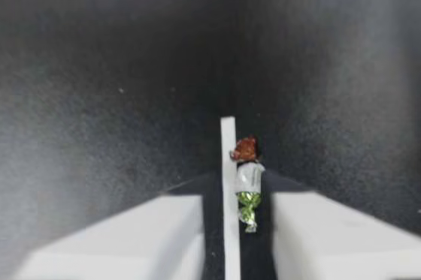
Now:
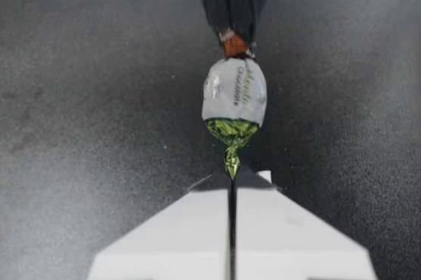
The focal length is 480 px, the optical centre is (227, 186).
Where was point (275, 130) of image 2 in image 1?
[240, 76]
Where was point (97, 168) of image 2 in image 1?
[43, 111]
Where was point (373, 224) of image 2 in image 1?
[342, 175]
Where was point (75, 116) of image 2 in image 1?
[21, 55]
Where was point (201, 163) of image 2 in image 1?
[158, 108]
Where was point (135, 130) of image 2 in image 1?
[88, 72]
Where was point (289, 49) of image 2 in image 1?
out of view
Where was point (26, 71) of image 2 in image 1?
out of view
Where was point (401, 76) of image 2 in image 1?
[376, 23]
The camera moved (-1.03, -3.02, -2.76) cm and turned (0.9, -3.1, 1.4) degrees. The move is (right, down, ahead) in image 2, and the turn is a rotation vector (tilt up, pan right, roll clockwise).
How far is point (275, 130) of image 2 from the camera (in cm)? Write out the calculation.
Match in image 1: (240, 76)
Lens distortion: small
With the camera's turn undone = (240, 76) rotated by (-0.9, 3.1, -1.4) degrees = (263, 83)
Shift in y = 83 - 130 = -47 px
Pixels from centre = 83 - 186 = -103 px
Depth = (focal length * move down - pixels from centre * move ahead) / shift = (480 * (-3.02) - (-103) * (-2.76)) / (-47) = (-1449.6 - 284.28) / (-47) = -1733.88 / (-47) = 36.9 cm
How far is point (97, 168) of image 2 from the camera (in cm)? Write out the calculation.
Match in image 1: (43, 111)
Lens distortion: small
With the camera's turn undone = (43, 111) rotated by (-0.9, 3.1, -1.4) degrees = (71, 124)
Shift in y = 124 - 168 = -44 px
Pixels from centre = 124 - 186 = -62 px
Depth = (focal length * move down - pixels from centre * move ahead) / shift = (480 * (-3.02) - (-62) * (-2.76)) / (-44) = (-1449.6 - 171.12) / (-44) = -1620.72 / (-44) = 36.8 cm
